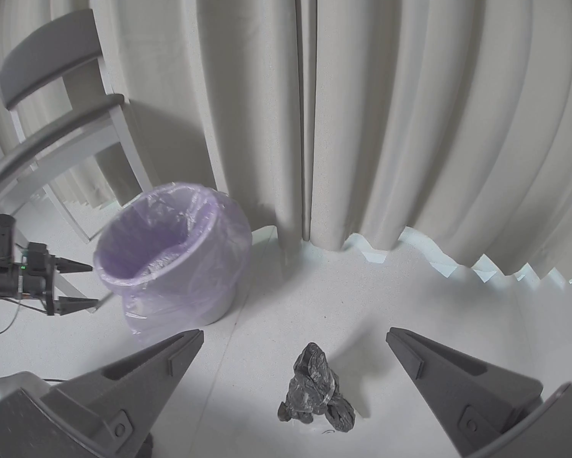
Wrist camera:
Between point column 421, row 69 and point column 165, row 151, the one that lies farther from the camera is point column 165, row 151.
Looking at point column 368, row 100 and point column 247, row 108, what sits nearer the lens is point column 368, row 100.
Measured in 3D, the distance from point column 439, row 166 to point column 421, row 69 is 24.3 cm.
